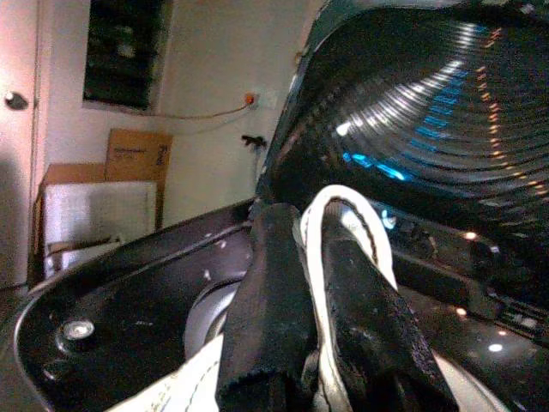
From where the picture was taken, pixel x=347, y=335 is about 5.8 centimetres away.
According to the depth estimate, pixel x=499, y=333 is 43.6 centimetres from the camera.
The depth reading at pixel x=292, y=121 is 54.0 centimetres.
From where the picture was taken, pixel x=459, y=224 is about 44.7 centimetres away.
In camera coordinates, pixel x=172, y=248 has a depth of 44.3 centimetres.
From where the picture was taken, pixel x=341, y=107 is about 51.7 centimetres away.
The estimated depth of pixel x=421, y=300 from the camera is 47.9 centimetres.
